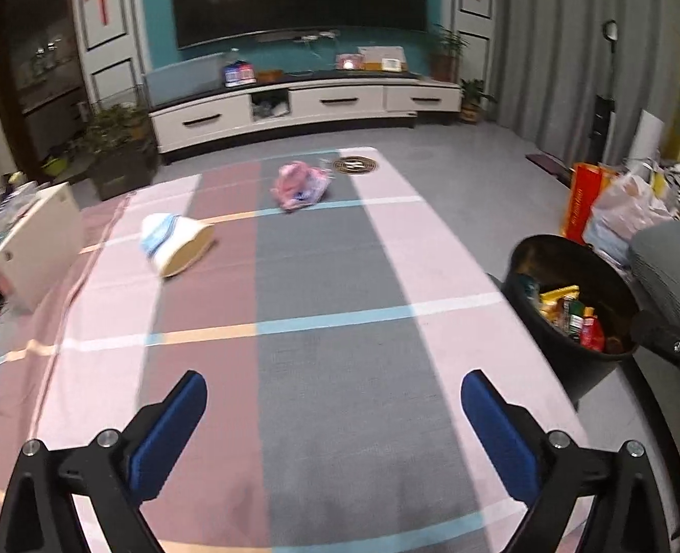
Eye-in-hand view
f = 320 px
**Question:** I'd like the distance from the camera to point (147, 139). (Unit: millimetres) Just the number.
**Answer:** 1510

**Question:** I'd like to know how much farther point (306, 75) is than point (370, 512) from where the camera is. (Unit: millimetres) Just the number.
**Answer:** 1488

**Question:** How far is point (218, 207) from me, looking through this camera (millimetres)? Just the number.
**Answer:** 465

**Question:** How far does point (392, 66) lie from the point of view of this shot (millimetres)? Just the number.
**Answer:** 1815

**Question:** depth from camera for point (438, 251)
(Unit: millimetres) Just the number.
**Answer:** 380

